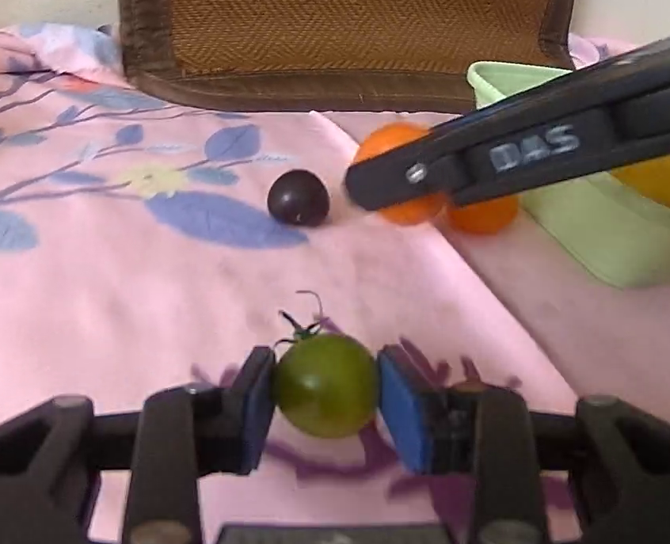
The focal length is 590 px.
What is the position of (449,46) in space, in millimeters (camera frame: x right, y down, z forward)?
(95, -185, 457)

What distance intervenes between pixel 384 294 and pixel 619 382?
0.101m

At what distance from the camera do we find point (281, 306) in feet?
0.702

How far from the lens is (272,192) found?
0.251 meters

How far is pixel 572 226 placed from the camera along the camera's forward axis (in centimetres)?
26.6

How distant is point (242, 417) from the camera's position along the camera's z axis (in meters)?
0.112

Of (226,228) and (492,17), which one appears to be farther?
(492,17)

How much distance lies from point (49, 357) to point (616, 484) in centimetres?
16.6

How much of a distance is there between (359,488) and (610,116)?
0.392 ft

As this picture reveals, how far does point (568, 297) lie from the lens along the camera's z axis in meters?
0.248

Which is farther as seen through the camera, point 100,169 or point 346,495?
point 100,169

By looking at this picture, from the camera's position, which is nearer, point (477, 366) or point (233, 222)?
point (477, 366)

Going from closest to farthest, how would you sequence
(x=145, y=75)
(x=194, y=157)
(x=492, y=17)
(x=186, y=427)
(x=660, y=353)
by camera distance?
(x=186, y=427)
(x=660, y=353)
(x=194, y=157)
(x=145, y=75)
(x=492, y=17)

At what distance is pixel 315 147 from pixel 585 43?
1.139 ft

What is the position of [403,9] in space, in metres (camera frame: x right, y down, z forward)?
(0.055, -0.208, 0.436)

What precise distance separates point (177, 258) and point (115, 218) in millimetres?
37

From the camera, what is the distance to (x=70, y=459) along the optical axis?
80mm

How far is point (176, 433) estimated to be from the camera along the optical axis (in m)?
0.089

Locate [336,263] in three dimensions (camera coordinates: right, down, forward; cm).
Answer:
(0.0, -0.3, 23.8)

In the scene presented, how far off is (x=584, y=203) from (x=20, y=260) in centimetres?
23.9

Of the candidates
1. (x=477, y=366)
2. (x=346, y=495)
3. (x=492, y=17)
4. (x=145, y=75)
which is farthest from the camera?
(x=492, y=17)

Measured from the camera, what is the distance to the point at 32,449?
8.6cm

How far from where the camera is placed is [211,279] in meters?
0.219
